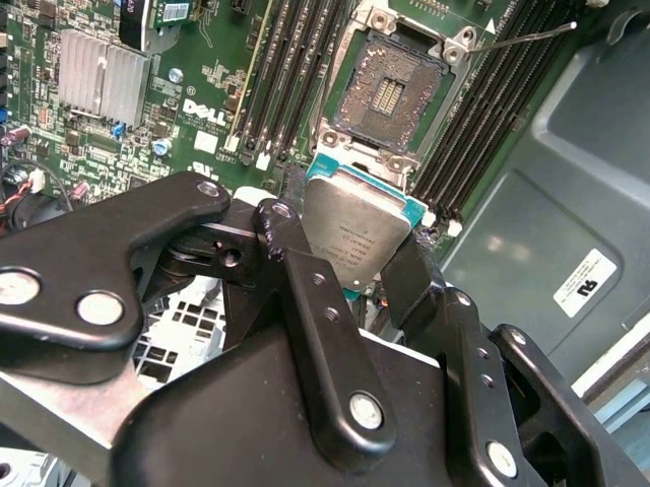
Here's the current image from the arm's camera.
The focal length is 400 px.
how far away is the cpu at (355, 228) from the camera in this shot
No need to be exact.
Maybe 6in.
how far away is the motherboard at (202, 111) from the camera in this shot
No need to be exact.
Maybe 10in.
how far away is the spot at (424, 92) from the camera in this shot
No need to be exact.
Maybe 9in.
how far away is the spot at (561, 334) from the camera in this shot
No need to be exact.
Maybe 7in.
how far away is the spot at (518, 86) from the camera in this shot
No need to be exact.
Maybe 9in.
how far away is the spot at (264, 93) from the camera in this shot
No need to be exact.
Maybe 9in.
